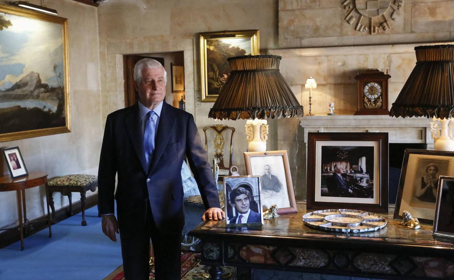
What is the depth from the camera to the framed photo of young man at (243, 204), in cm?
230.3
